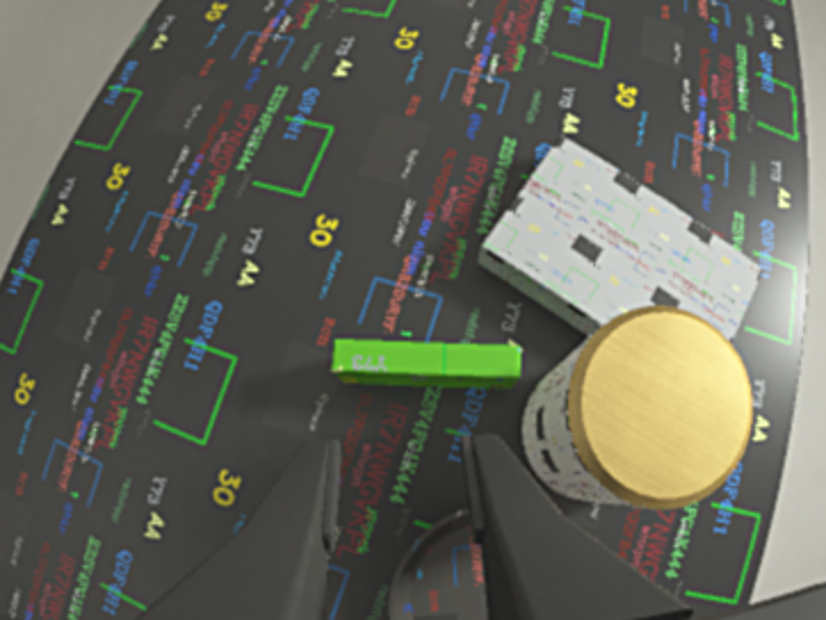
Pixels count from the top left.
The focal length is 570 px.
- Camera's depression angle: 73 deg
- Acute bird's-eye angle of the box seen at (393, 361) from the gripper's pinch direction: 5 deg
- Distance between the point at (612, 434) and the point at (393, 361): 5in
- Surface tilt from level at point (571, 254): 0 deg
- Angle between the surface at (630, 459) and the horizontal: 0 deg
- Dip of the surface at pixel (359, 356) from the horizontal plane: 0 deg
